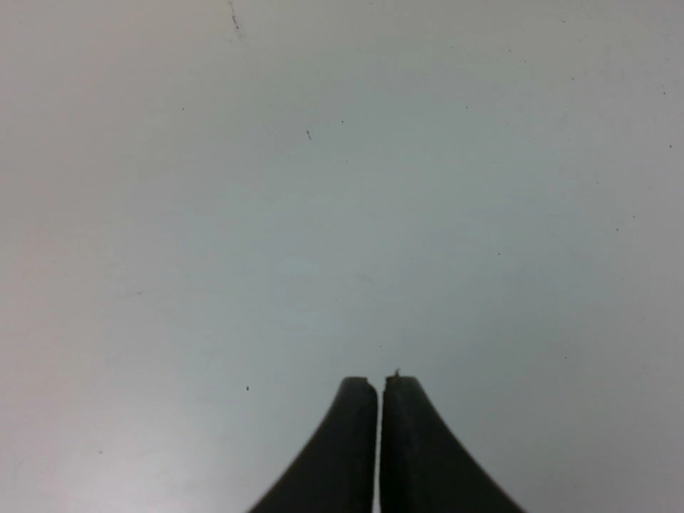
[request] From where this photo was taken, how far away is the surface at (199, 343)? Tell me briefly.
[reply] Close to 286 mm.
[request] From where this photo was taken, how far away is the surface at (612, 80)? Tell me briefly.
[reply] Close to 343 mm.
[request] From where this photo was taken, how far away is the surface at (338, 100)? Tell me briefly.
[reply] Close to 323 mm.
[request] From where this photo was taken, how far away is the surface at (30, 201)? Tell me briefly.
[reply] Close to 295 mm.
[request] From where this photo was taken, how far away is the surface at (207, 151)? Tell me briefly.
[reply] Close to 310 mm.
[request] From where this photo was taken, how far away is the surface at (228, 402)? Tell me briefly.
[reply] Close to 280 mm.
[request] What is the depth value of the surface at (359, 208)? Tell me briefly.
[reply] The camera is 309 mm from the surface at (359, 208).
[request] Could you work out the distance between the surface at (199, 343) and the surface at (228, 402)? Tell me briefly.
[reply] About 29 mm apart.
